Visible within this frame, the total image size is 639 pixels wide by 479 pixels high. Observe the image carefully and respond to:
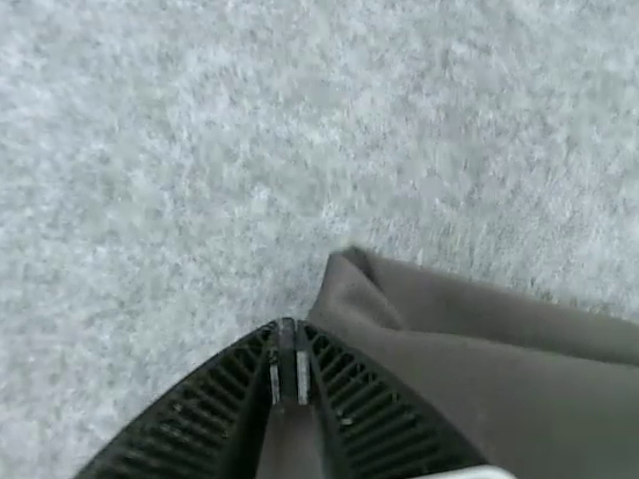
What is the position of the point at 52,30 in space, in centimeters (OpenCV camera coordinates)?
(-6.7, -5.3, 13.4)

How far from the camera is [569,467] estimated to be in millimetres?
137

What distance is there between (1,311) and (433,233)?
0.112 metres

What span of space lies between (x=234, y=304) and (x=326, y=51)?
0.075 metres

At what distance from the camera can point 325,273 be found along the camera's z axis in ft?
0.459

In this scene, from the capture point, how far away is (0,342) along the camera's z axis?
0.402 feet

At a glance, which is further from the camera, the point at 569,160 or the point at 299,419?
the point at 569,160

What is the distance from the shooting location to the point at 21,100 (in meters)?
0.130

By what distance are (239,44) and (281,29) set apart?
13 mm

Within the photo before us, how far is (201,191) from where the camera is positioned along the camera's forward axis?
13.7cm

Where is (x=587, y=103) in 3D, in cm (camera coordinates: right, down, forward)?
(8.4, -4.2, 16.6)

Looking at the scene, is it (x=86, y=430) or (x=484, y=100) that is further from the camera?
(x=484, y=100)

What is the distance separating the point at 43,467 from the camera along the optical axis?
0.122 m

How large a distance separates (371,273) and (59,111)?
0.089 m

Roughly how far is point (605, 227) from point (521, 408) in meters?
0.065

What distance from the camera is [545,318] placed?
0.465 feet

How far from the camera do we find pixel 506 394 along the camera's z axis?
135mm

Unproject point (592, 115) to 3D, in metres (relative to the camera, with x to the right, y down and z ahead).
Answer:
(0.085, -0.039, 0.166)

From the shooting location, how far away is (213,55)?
142 millimetres

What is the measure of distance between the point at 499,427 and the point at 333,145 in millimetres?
86
